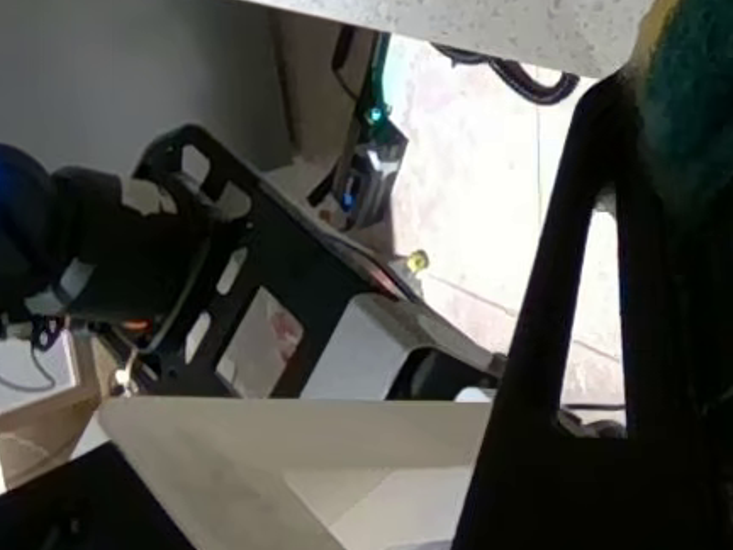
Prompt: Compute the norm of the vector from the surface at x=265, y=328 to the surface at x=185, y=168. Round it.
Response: 13 cm

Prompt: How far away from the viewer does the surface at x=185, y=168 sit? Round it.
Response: 72 cm

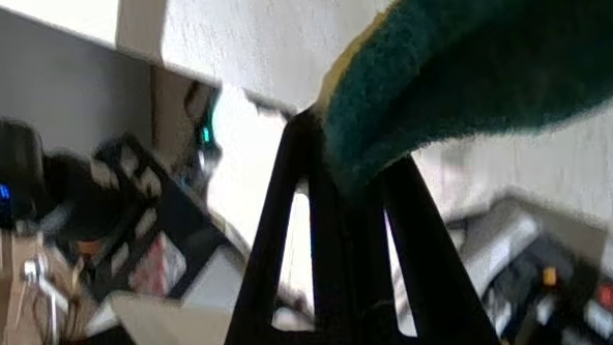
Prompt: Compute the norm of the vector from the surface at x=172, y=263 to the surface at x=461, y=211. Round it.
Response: 69 cm

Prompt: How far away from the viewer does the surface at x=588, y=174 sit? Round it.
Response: 34 cm

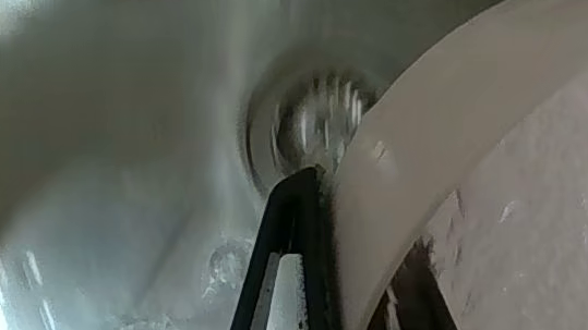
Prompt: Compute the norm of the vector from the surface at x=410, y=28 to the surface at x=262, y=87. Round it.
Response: 11 cm

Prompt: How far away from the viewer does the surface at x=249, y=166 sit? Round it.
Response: 44 cm

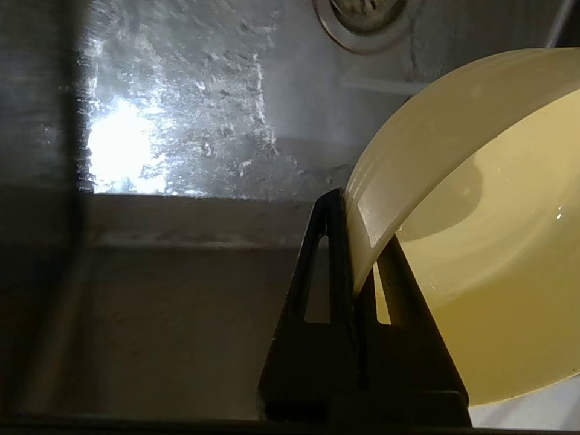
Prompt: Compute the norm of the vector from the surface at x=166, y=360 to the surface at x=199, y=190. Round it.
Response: 17 cm

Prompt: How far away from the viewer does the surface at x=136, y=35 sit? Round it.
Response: 32 cm

